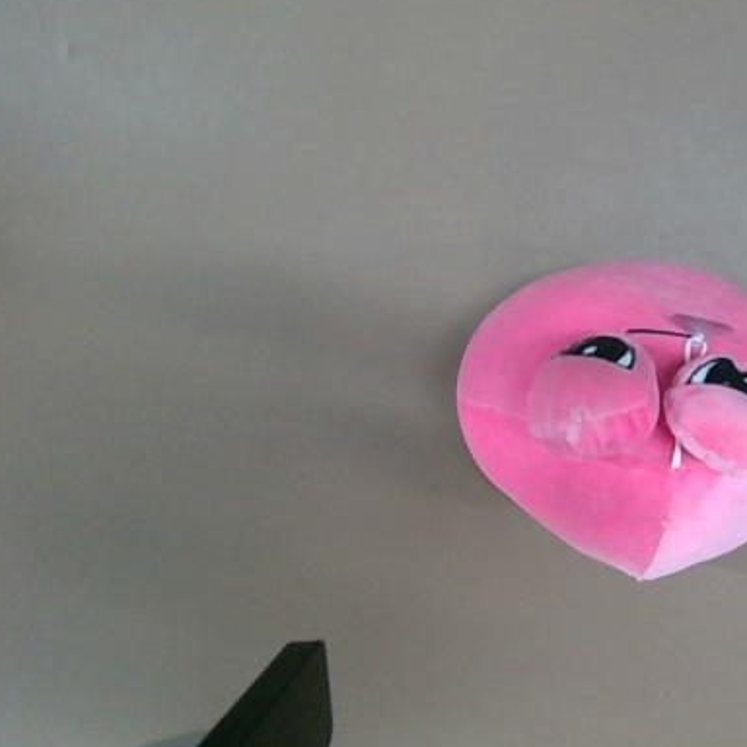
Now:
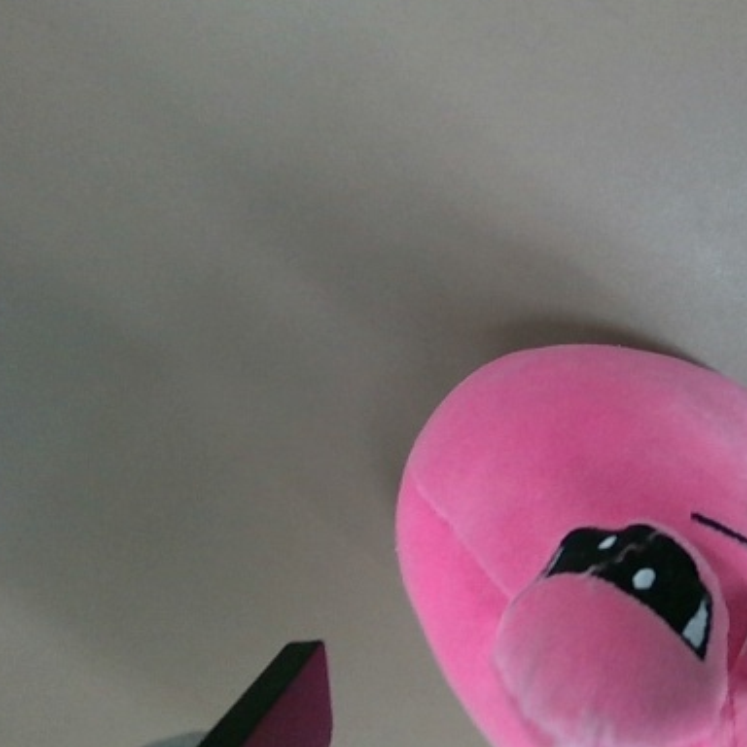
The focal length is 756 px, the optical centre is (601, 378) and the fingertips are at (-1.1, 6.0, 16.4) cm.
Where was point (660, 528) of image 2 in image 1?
[600, 334]
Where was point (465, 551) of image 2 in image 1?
[505, 415]
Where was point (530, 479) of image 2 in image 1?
[525, 354]
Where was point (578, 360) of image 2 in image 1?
[534, 286]
